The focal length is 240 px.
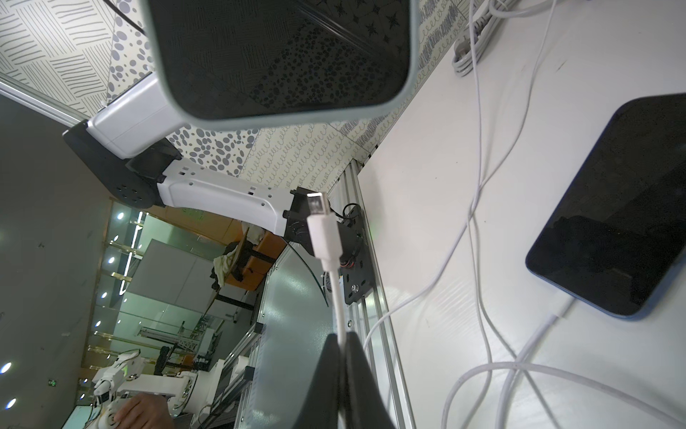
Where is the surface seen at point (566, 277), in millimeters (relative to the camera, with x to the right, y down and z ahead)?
(169, 47, 178)

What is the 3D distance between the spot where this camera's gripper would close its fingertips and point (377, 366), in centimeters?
25.1

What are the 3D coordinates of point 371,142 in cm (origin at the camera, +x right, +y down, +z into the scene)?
(9.2, -17.9, 68.7)

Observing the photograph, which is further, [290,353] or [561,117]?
[290,353]

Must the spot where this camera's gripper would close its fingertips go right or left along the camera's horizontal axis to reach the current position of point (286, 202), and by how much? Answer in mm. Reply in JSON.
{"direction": "left", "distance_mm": 86}

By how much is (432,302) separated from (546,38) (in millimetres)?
330

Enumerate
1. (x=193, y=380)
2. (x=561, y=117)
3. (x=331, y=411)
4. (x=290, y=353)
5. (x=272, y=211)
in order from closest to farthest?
(x=331, y=411) → (x=561, y=117) → (x=272, y=211) → (x=290, y=353) → (x=193, y=380)

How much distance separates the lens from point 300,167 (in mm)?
722

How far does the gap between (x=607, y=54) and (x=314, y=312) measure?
53.3 cm

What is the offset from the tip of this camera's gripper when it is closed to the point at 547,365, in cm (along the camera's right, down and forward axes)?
(14.9, 5.4, 7.7)

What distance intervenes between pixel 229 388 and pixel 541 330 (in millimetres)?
805

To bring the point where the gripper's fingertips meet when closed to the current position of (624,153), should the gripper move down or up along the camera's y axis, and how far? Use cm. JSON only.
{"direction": "up", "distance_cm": 9.0}

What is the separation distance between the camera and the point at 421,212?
357mm

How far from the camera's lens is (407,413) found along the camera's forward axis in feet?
0.802

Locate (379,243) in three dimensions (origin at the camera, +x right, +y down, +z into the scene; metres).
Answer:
(0.070, 0.053, 0.414)

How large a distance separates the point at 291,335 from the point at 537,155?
1.794 feet

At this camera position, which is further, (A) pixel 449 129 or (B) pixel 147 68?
(B) pixel 147 68

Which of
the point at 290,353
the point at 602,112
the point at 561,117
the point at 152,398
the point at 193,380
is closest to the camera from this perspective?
the point at 602,112

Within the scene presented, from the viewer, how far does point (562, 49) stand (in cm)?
26.8

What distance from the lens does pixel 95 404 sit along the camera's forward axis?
21.66 inches

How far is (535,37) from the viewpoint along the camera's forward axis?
0.308 m

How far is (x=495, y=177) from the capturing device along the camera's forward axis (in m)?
0.273

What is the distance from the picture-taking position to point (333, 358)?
0.078 metres

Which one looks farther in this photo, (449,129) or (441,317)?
(449,129)

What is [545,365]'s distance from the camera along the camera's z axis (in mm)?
172

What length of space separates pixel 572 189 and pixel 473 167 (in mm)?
116

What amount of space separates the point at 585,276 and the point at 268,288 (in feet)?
2.851
